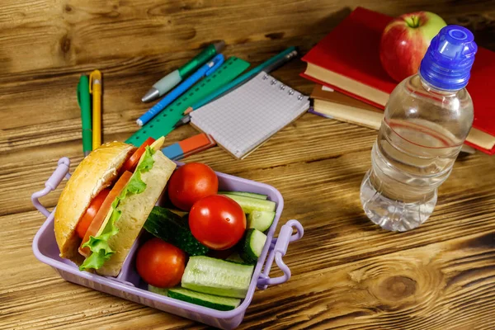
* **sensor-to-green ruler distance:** 28.8 inches
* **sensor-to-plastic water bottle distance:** 25.3 inches
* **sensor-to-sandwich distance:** 21.9 inches
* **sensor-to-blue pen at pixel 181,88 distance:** 29.1 inches
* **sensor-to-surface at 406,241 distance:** 24.8 inches
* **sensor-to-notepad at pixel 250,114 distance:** 28.3 inches
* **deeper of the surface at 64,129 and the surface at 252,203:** The surface at 64,129
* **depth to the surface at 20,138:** 27.5 inches
